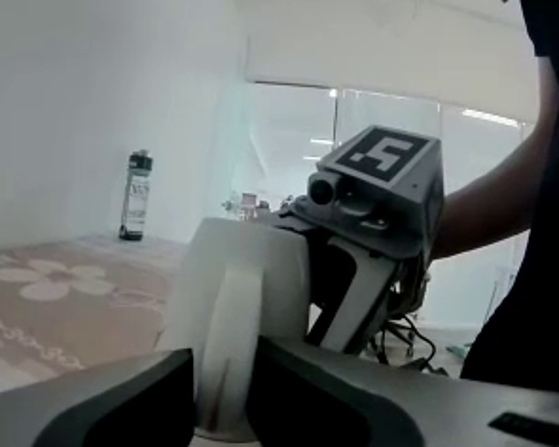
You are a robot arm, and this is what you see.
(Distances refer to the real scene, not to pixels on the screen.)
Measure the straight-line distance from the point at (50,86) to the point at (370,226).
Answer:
65.6 cm
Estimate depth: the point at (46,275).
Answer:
34.1 cm
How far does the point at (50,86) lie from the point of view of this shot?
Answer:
43.8 cm
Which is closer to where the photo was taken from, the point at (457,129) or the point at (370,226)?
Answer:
the point at (370,226)
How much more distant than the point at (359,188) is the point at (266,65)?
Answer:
242.9 cm
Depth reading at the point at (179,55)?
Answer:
103.8 cm
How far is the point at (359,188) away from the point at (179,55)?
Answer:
117.8 cm
